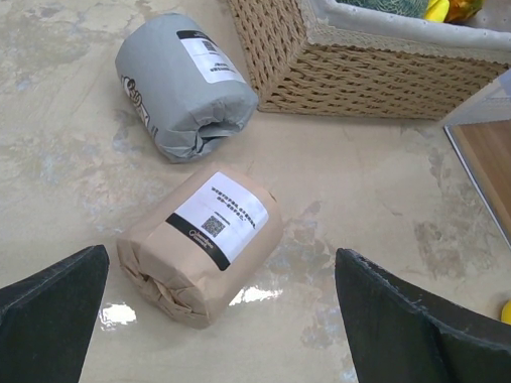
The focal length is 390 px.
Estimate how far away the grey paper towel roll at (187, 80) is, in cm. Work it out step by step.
Physical size ≈ 10.6 cm
Edge pixels: (140, 116), (223, 53)
Apparent size = √((223 − 140)² + (116 − 53)²) = 104 px
Depth = focal length × physical size / apparent size = 390 × 10.6 / 104 = 39.8 cm
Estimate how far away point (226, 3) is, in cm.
58.8
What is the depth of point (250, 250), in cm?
32.1
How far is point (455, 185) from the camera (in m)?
0.602
